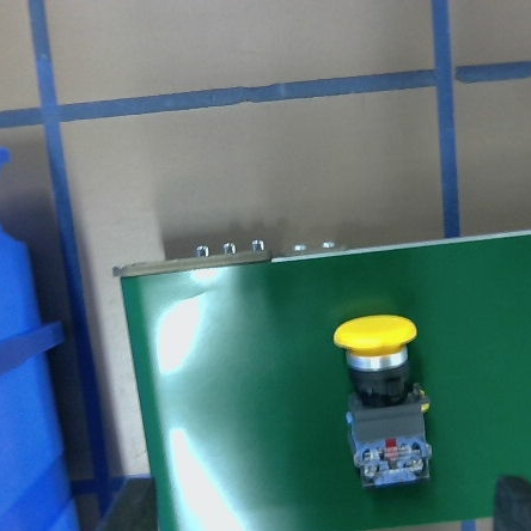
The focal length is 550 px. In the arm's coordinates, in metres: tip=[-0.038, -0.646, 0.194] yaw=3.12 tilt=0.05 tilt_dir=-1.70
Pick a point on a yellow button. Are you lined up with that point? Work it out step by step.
Yellow button: pixel (373, 335)
Going straight down, the gripper lands at: (312, 383)
Error right in the image ≈ 0.029 m
Error up in the image ≈ 0.027 m
Image right, in the arm's axes = (cos(yaw), sin(yaw)) = (cos(3.12), sin(3.12)) = (-1.000, 0.022)
Image up, in the arm's axes = (-sin(yaw), cos(yaw)) = (-0.022, -1.000)
Move = error right · image right + error up · image up = 0.029 · (-1.000, 0.022) + 0.027 · (-0.022, -1.000) = (-0.030, -0.026) m
Target = tip + move = (-0.038, -0.646) + (-0.030, -0.026) = (-0.068, -0.672) m
Length of the move = √((-0.030)² + (-0.026)²) = 0.040 m
Lined up (within 0.02 m)? 0.040 ≥ 0.02, so no
